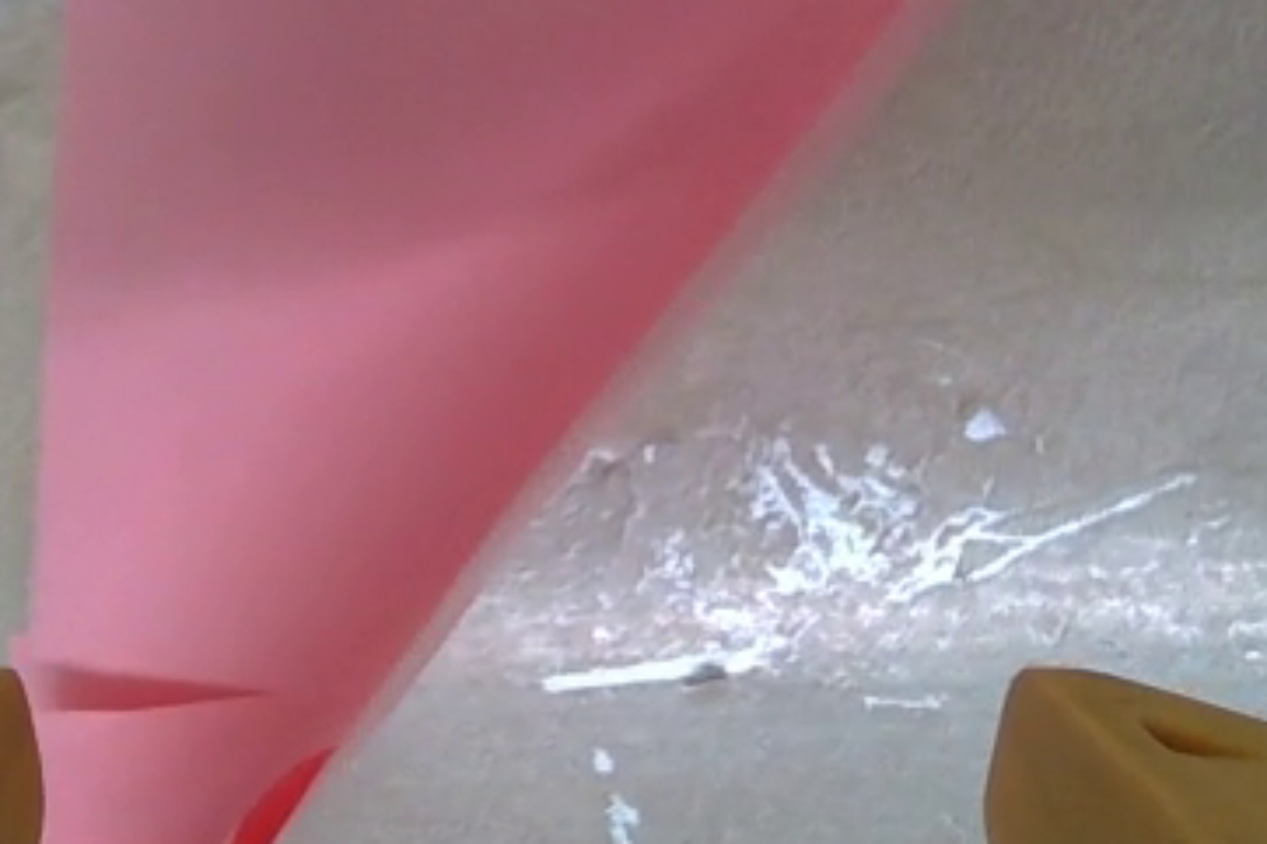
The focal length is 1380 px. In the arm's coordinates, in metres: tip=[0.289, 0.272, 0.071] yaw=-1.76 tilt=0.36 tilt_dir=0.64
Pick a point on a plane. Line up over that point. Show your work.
Plane: pixel (411, 316)
Going straight down, the gripper lands at: (664, 430)
Gap right in the picture ≈ -0.029 m
Gap up in the picture ≈ 0.011 m
Picture right, in the arm's axes = (cos(yaw), sin(yaw)) = (cos(-1.76), sin(-1.76)) = (-0.188, -0.982)
Picture up, in the arm's axes = (-sin(yaw), cos(yaw)) = (0.982, -0.188)
Move = gap right · picture right + gap up · picture up = -0.029 · (-0.188, -0.982) + 0.011 · (0.982, -0.188) = (0.016, 0.026) m
Target = tip + move = (0.289, 0.272) + (0.016, 0.026) = (0.305, 0.298) m
Distance to move = √(0.016² + 0.026²) = 0.031 m
Lined up to begin with (within 0.02 m)? 0.031 ≥ 0.02, so no
